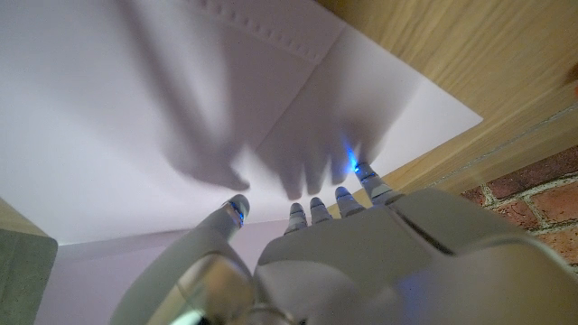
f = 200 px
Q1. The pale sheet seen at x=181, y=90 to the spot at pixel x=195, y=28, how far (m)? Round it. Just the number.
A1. 0.02

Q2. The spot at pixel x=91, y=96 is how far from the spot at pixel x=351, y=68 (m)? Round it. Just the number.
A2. 0.09

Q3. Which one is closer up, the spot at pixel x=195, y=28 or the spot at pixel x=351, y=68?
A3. spot at pixel x=195, y=28

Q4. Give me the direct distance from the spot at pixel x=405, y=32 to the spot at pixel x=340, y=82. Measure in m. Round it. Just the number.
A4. 0.03

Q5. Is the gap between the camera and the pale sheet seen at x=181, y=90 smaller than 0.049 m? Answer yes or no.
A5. no

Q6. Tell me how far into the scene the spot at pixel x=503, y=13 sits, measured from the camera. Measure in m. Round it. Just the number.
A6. 0.07

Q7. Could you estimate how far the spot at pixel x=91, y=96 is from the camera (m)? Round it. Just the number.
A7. 0.07

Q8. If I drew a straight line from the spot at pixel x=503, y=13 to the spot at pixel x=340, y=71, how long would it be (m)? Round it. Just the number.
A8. 0.06

